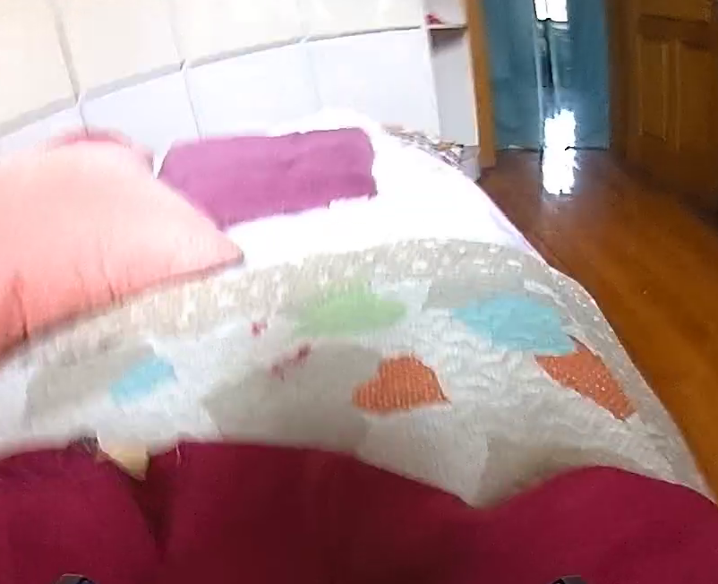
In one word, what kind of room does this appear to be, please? Bedroom
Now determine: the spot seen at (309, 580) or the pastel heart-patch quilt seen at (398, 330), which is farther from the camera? pastel heart-patch quilt
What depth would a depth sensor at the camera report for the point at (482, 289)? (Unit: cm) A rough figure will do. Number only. 46
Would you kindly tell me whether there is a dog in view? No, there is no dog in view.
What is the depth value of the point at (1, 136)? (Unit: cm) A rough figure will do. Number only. 183
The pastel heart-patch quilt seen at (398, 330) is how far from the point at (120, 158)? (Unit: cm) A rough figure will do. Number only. 44
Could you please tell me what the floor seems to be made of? Polished wood
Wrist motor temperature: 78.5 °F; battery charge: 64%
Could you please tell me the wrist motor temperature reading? 78.5 °F
